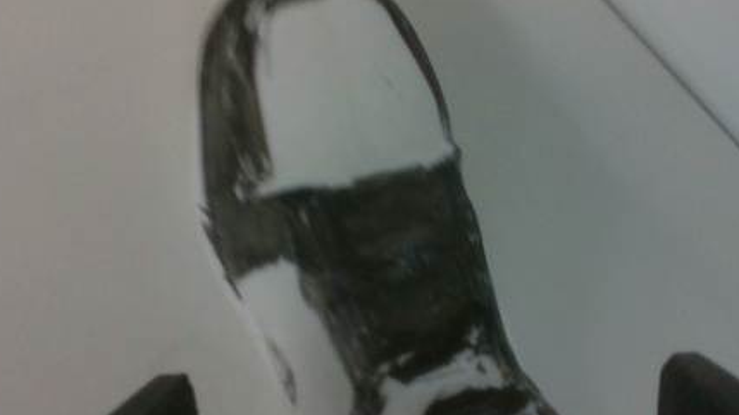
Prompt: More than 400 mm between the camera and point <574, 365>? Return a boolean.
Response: false

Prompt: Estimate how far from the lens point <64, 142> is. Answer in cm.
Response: 16.9 cm

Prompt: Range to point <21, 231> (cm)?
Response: 16.6 cm

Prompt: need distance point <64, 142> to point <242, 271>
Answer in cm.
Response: 4.7 cm

